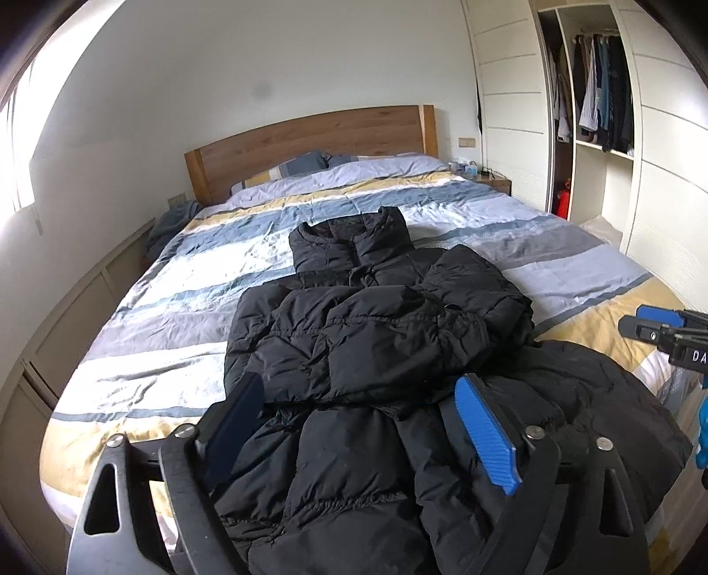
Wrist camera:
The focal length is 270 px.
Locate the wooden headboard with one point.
(310, 137)

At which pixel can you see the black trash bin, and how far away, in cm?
This image doesn't seem to have a black trash bin in it.

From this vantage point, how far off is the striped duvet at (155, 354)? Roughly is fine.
47 cm

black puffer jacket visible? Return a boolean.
true

